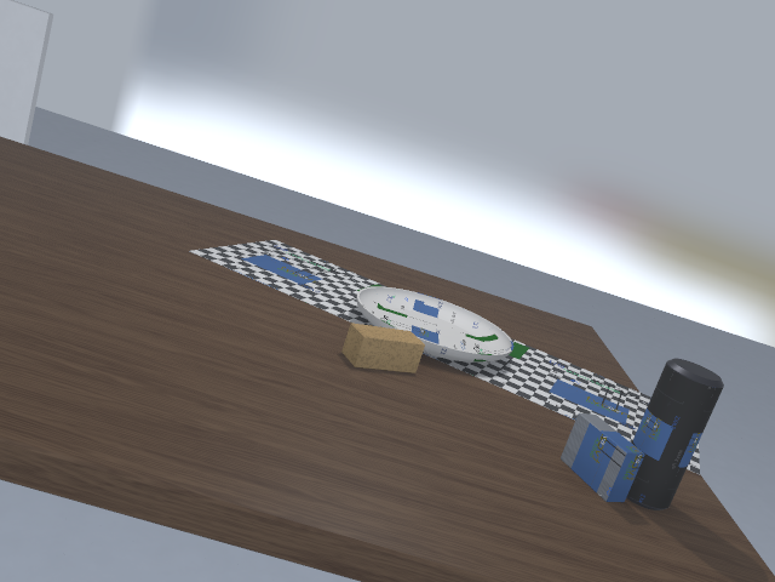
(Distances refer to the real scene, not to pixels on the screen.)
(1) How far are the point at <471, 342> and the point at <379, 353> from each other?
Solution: 22.1 cm
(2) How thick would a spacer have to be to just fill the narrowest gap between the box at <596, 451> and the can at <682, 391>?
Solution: 0.6 cm
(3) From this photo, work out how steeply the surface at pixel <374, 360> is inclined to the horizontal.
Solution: 90°
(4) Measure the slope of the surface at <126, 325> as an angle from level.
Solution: 0°
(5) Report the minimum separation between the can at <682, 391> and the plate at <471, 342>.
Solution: 22.2 cm
